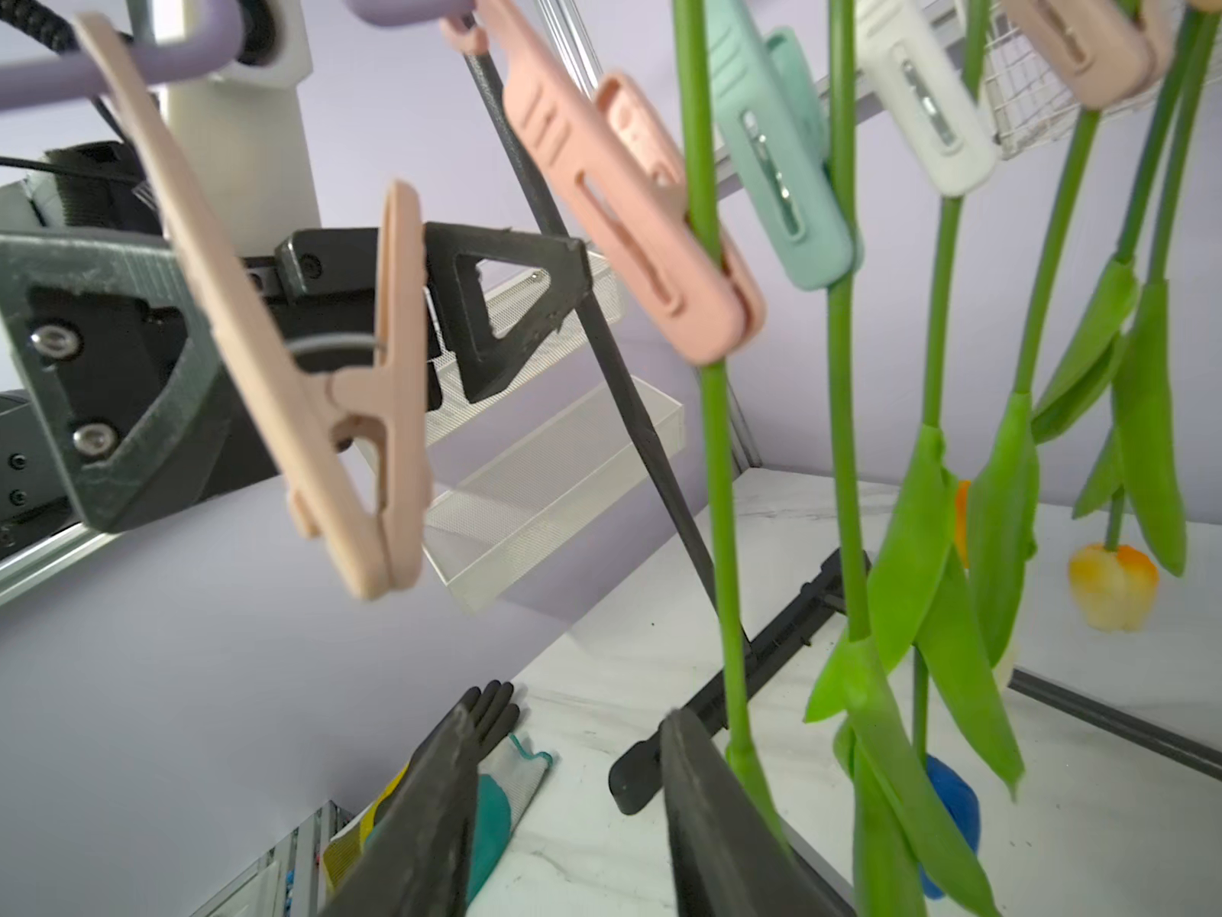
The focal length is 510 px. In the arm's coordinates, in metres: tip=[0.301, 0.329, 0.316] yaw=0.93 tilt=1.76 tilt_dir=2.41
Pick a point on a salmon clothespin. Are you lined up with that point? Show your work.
Salmon clothespin: at (634, 214)
Spot straight below the gripper: (567, 741)
Offset right in the picture: about 0.049 m
Offset up in the picture: about 0.011 m
Picture right, in the arm's axes = (cos(yaw), sin(yaw)) = (cos(0.93), sin(0.93)) = (0.598, 0.802)
Picture up, in the arm's axes = (-sin(yaw), cos(yaw)) = (-0.802, 0.598)
Move = offset right * picture right + offset up * picture up = 0.049 * (0.598, 0.802) + 0.011 * (-0.802, 0.598) = (0.020, 0.046) m
Target = tip + move = (0.301, 0.329) + (0.020, 0.046) = (0.321, 0.375) m
Distance to move = sqrt(0.020^2 + 0.046^2) = 0.050 m
Lined up (within 0.02 m)? 0.050 >= 0.02, so no
